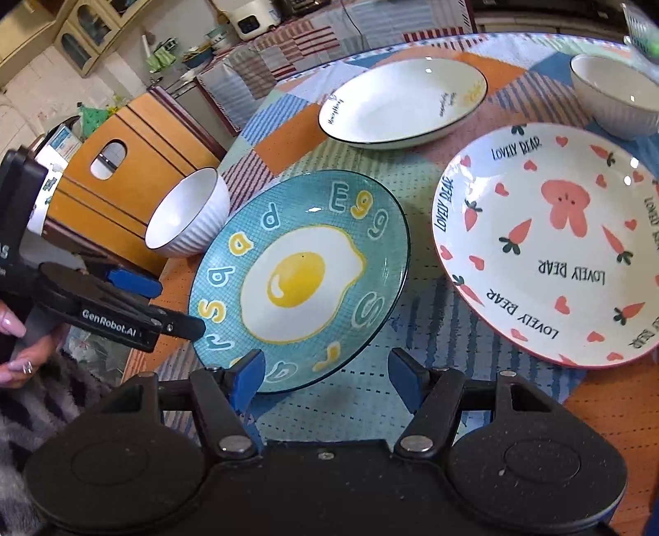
(1) Is point (426, 276) more than 88 millimetres from where the picture was taken? (yes/no)
Solution: Yes
(2) Point (127, 65) is how far from point (397, 215), in millimeters? Tell me briefly.
Solution: Around 2637 millimetres, point to point.
(3) What is the depth value of point (127, 65), in millimeters? Tell me briefly.
Solution: Somewhere near 1525 millimetres.
(4) If you stretched a string from point (240, 146) straight to point (343, 224), how long would it be, in millimeters? Answer in a sentence.
Solution: I'd say 312 millimetres.
